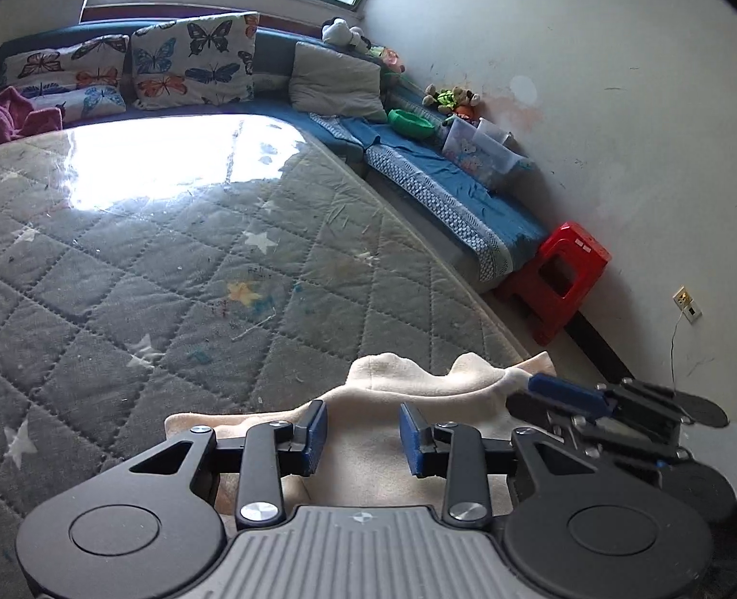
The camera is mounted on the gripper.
The camera sees the grey quilted table @ (169,272) at a depth of 0.2 metres.
The 3D distance between the surface at (168,89) and the grey quilted table @ (169,272) comes to 1.5 metres.
The depth of the red stool @ (554,277) is 1.5 metres.
Measured point to point, the surface at (580,227) and the surface at (83,381) are 1.8 metres apart.
The estimated depth of the surface at (301,69) from the camera is 1.6 metres.
The range from the camera to the surface at (191,111) is 1.2 metres.
The picture puts the surface at (378,54) at a depth of 1.9 metres.
